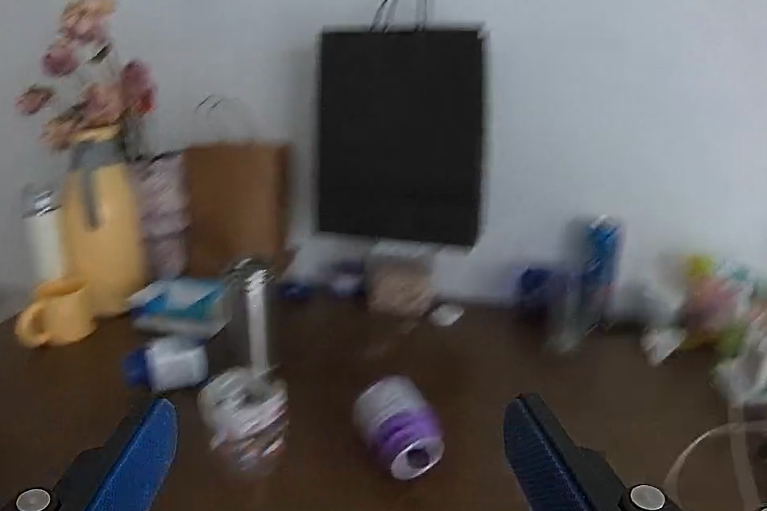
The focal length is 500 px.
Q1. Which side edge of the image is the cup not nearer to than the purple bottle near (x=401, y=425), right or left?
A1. right

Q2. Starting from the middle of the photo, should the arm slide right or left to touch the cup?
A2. left

